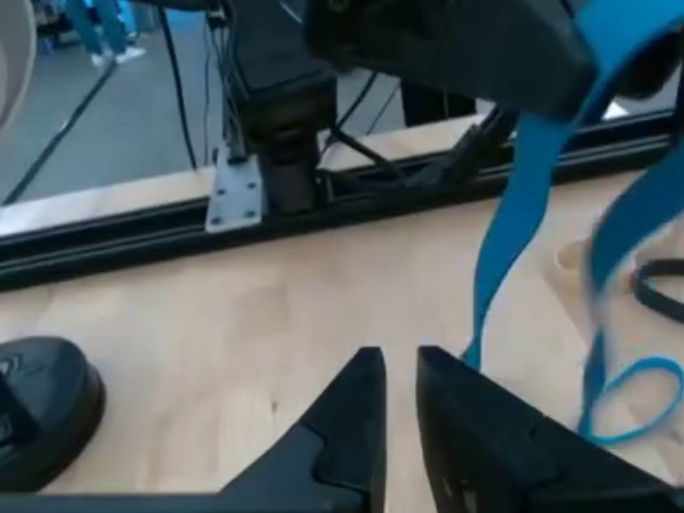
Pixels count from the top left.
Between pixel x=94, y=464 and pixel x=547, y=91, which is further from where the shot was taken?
pixel x=94, y=464
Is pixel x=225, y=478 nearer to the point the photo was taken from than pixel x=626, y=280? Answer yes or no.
Yes.
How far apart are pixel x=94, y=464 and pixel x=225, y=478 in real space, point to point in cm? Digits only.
9
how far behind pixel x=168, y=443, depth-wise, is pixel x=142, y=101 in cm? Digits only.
320
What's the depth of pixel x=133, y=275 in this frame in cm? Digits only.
50
